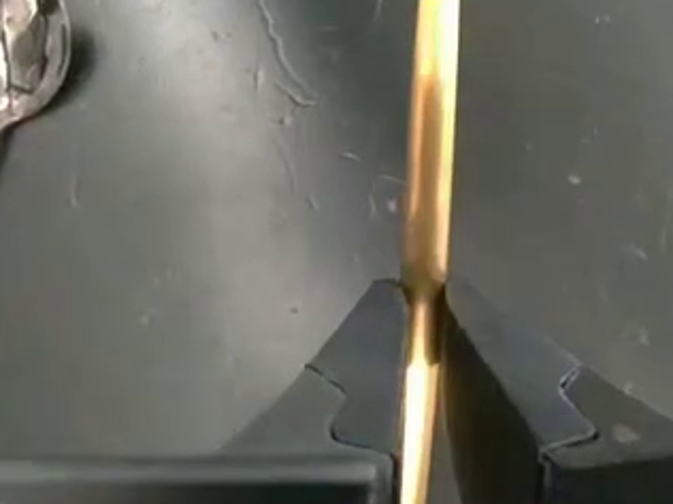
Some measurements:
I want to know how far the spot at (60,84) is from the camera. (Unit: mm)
~261 millimetres
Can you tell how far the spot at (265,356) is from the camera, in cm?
~23.8 centimetres
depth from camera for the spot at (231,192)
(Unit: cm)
~25.1 centimetres
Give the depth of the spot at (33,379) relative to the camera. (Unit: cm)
~24.6 centimetres
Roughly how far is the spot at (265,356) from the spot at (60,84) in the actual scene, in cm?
~12.9 centimetres
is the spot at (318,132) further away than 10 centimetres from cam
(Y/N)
Y
